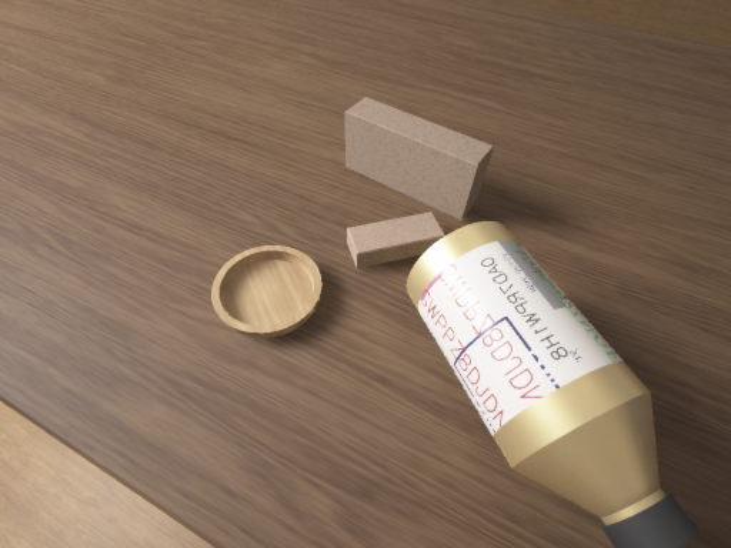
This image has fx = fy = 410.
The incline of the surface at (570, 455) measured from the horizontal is 57°.
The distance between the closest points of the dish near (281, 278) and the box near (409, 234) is 26 millimetres.
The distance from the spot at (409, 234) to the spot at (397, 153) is 68 millimetres.
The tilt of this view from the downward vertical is 38°.
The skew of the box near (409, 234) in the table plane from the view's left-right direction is 17°.
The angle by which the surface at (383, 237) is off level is 0°.
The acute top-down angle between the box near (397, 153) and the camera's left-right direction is 34°.
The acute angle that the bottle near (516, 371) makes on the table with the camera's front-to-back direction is 25°.
